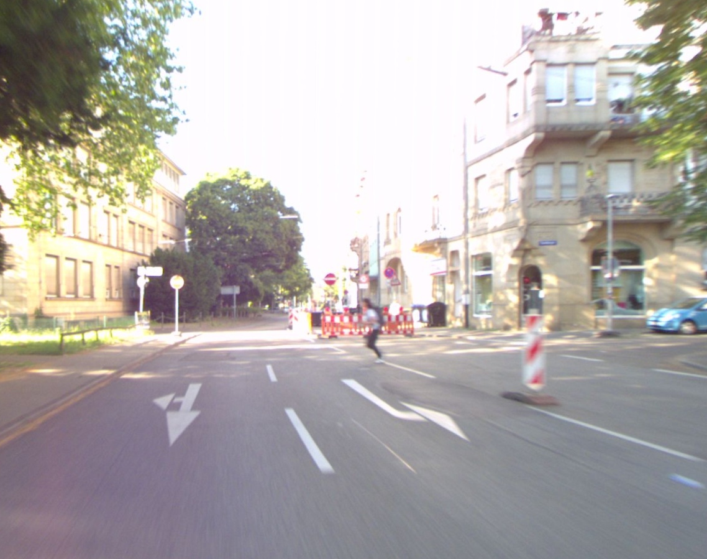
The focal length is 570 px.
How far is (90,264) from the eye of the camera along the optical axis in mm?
36187

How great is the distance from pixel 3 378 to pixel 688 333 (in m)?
23.8

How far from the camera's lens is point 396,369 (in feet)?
48.8

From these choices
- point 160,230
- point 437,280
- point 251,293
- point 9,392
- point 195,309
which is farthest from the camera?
point 251,293

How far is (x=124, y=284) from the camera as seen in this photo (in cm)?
4224

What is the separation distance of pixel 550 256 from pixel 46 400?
75.8ft

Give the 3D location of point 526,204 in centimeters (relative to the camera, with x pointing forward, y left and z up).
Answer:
(2728, -694, 315)

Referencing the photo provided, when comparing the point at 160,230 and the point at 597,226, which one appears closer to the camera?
the point at 597,226

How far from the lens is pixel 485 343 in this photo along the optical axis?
79.5 feet

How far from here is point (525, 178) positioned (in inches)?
1074

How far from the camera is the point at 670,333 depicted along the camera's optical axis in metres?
24.8

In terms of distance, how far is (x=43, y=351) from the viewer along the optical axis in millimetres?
16099

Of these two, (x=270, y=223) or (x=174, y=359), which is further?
(x=270, y=223)

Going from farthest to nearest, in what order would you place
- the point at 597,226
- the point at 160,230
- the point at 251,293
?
the point at 251,293
the point at 160,230
the point at 597,226

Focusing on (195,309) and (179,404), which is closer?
(179,404)

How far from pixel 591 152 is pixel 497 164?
3.71 meters

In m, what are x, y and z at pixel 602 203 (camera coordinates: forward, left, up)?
(27.69, -9.98, 3.14)

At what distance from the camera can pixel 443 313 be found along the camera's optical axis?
33775mm

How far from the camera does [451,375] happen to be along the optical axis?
1371cm

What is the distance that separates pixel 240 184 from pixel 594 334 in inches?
1697

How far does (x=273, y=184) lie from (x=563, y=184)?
39942mm

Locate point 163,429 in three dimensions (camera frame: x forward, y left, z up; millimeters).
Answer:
(7100, 2555, -1999)

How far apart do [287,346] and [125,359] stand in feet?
28.3
